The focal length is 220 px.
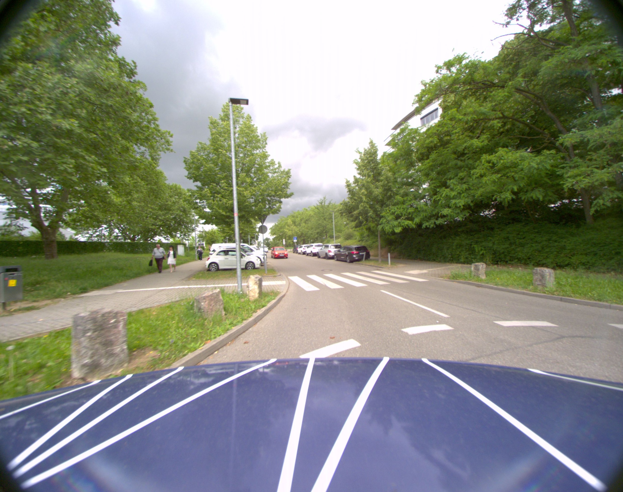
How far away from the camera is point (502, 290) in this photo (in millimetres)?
7298

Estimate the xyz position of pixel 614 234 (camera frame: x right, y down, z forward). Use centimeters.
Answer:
(1241, -59, 900)

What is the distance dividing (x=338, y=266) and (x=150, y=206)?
90.3 ft

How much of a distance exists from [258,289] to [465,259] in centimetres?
1227

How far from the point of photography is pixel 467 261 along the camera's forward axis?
1267cm

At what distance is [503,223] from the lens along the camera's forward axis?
1343 centimetres

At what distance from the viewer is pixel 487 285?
26.1ft

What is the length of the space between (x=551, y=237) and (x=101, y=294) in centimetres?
1906

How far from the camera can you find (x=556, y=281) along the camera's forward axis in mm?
7211

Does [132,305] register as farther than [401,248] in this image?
No

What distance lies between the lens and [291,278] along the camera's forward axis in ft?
38.4

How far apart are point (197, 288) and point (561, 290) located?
1245cm

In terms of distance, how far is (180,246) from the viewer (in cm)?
2890

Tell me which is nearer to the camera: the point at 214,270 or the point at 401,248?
the point at 214,270

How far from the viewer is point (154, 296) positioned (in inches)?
296

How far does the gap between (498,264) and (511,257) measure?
1004 millimetres

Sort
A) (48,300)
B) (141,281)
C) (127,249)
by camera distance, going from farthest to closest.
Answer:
(127,249) → (141,281) → (48,300)

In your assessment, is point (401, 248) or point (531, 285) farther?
point (401, 248)

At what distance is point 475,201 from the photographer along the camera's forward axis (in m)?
10.9

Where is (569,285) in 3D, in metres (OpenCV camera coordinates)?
(7.86, 1.14, 6.70)

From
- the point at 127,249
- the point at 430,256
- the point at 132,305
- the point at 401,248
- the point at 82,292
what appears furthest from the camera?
the point at 127,249

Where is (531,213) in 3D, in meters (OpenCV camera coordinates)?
(11.93, -1.90, 11.93)

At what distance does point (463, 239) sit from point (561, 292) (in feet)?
22.5
